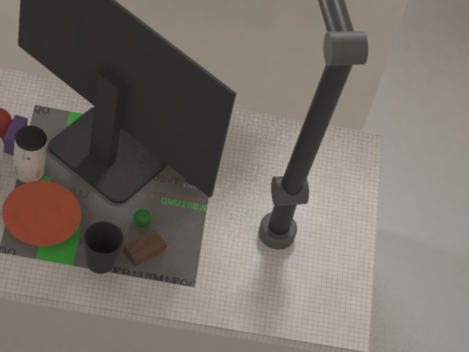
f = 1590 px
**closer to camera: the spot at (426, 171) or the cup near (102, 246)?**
The closer one is the cup near (102, 246).

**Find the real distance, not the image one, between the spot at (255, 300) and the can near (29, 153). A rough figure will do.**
Approximately 0.6 m.

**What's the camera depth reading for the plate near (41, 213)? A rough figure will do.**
Estimated at 3.3 m.

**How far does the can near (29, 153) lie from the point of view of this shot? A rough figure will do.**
Somewhere near 3.3 m.

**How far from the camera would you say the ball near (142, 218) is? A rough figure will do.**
3.3 m or so.

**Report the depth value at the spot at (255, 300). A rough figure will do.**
Maybe 3.3 m.

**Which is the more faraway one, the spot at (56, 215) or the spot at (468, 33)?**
Farther: the spot at (468, 33)

